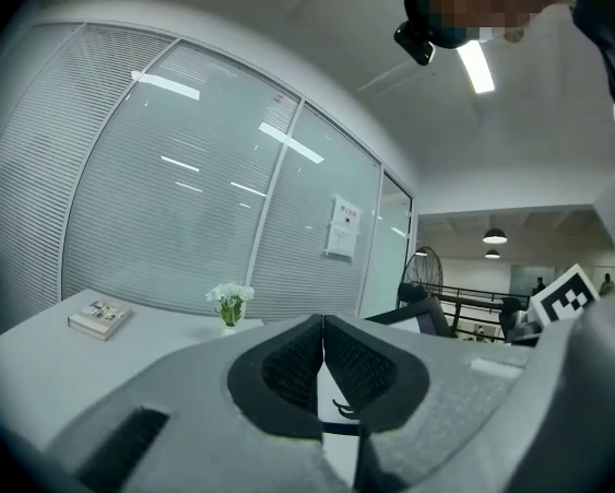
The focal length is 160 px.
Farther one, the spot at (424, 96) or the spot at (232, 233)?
The spot at (424, 96)

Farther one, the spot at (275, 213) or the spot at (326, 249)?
The spot at (326, 249)

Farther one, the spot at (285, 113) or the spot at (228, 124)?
The spot at (285, 113)

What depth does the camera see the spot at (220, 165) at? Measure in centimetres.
Approx. 82.1 cm

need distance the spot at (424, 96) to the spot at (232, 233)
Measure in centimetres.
Approx. 283.3 cm

